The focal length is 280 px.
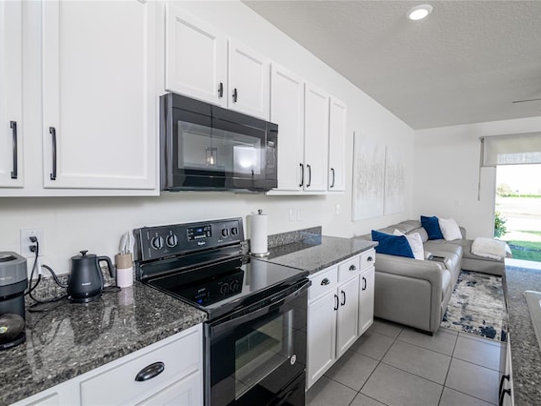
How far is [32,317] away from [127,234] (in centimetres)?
49

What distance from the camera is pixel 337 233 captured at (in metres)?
3.30

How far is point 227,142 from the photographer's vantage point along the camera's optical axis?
1530 mm

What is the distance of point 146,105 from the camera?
1.25 metres

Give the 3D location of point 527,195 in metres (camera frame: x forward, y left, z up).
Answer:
(5.13, -4.74, 0.13)

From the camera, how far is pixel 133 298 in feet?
3.88

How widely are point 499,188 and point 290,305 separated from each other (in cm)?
587

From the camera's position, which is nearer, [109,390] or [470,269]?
[109,390]

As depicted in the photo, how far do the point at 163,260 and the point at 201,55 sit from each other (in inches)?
43.6

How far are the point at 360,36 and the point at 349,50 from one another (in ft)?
0.82

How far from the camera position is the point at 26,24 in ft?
3.02

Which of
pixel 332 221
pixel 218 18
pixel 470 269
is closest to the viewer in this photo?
pixel 218 18

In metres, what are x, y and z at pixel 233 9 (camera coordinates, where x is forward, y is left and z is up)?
(1.96, 0.26, 1.37)

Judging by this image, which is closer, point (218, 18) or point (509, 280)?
point (509, 280)

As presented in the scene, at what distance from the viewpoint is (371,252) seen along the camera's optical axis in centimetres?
255

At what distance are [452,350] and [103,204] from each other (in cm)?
298

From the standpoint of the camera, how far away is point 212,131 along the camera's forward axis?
1.45 metres

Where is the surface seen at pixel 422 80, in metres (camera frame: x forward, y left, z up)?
(3.35, -1.84, 1.48)

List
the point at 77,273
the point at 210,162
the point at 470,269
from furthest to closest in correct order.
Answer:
the point at 470,269 > the point at 210,162 > the point at 77,273

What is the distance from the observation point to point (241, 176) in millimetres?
1612

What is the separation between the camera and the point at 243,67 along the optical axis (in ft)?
5.56

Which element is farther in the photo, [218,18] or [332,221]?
[332,221]

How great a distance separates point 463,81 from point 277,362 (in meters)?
3.77
